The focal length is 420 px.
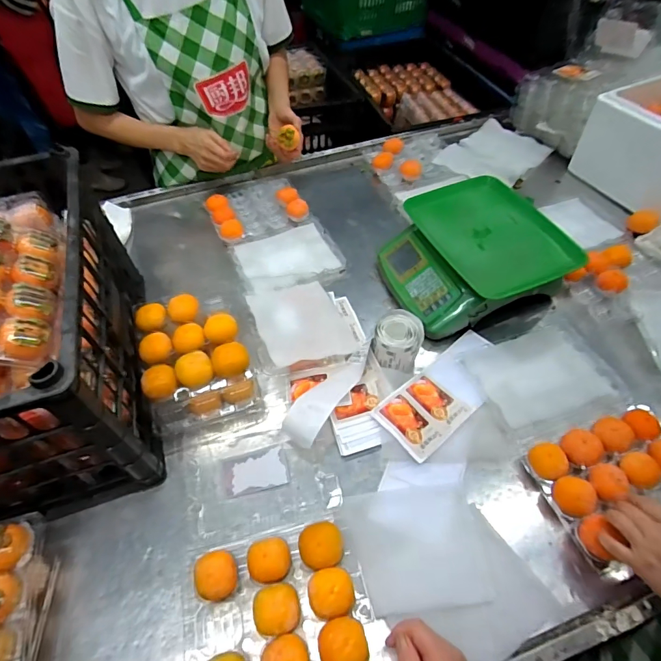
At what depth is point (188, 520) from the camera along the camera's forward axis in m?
0.59

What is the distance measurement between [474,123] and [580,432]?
945mm

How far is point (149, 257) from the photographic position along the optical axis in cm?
102.0

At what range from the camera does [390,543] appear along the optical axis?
0.57 meters

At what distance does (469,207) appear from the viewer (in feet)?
2.76

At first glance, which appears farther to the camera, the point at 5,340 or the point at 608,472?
the point at 608,472

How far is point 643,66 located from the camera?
3.569 ft

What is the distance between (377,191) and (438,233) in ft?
1.08

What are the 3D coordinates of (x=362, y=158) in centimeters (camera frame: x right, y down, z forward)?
(8.4, -46.0, 113.7)

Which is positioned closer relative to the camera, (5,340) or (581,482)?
(5,340)

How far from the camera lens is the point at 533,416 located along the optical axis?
66.8 centimetres

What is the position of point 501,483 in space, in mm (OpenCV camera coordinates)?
(253, 225, 621)

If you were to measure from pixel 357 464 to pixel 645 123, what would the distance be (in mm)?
927

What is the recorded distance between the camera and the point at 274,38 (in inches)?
39.83

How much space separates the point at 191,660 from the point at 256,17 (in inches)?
45.89

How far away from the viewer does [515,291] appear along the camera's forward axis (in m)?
0.71

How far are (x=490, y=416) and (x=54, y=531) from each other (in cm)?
66.7

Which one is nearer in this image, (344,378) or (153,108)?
(344,378)

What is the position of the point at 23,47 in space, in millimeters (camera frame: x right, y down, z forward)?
(-1447, -1334, 1987)

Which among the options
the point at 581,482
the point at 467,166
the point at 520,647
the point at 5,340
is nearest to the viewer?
the point at 5,340

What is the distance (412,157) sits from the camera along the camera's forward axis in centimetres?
110.7

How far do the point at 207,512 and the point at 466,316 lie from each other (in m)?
0.53

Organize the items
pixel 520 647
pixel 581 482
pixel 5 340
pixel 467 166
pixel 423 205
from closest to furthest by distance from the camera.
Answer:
pixel 5 340
pixel 520 647
pixel 581 482
pixel 423 205
pixel 467 166
